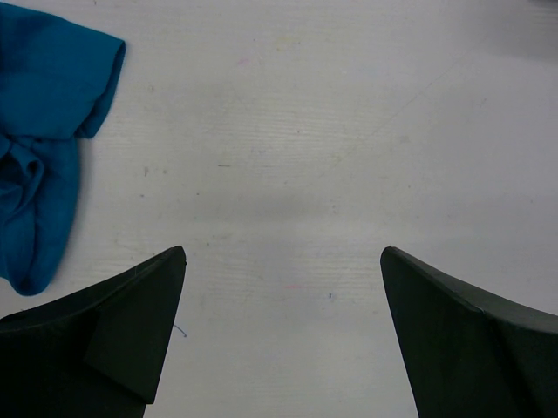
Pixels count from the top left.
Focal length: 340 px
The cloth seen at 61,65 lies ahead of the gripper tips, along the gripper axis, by 6.8in.
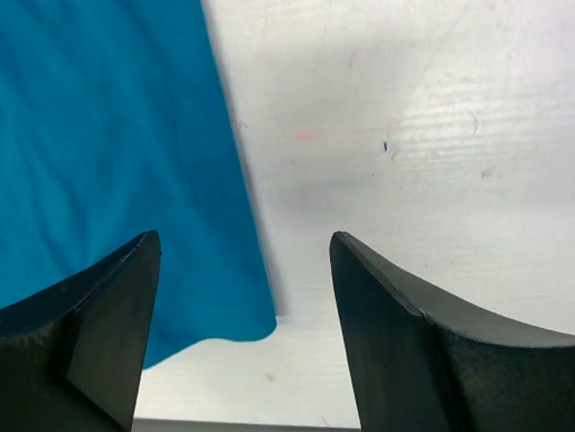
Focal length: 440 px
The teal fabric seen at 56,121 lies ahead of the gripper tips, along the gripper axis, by 3.0in.
